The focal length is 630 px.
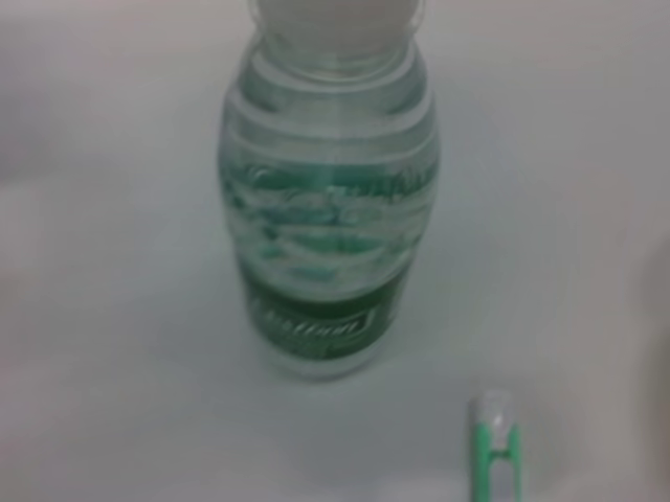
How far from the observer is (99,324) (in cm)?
25.4

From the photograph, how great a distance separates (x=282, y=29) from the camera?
0.382 feet

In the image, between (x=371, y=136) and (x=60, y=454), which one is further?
(x=60, y=454)

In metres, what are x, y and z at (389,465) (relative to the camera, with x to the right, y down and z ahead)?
(0.018, 0.078, 0.234)

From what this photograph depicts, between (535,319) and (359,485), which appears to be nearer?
(359,485)

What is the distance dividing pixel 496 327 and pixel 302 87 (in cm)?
16.5

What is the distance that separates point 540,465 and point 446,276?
0.082 meters

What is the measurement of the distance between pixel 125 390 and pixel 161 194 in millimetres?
89

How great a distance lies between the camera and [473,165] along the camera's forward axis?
29.9cm

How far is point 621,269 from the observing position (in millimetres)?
277

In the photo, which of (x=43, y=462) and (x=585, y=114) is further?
(x=585, y=114)

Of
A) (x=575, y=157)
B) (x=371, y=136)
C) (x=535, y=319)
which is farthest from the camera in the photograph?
(x=575, y=157)

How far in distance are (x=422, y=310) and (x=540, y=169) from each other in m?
0.094

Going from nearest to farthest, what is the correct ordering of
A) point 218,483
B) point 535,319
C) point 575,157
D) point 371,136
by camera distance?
point 371,136, point 218,483, point 535,319, point 575,157

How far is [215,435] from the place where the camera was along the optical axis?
0.236m

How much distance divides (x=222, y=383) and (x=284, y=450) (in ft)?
0.115

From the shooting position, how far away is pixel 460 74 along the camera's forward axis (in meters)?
0.324

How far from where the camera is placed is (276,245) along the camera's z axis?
0.157 m

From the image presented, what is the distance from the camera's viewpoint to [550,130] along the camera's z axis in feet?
1.018

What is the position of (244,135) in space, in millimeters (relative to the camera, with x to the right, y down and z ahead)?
(-22, -27, 144)

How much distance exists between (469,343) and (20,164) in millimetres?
213

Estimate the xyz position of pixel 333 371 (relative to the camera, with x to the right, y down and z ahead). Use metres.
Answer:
(-0.003, 0.044, 0.232)

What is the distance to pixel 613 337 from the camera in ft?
0.859
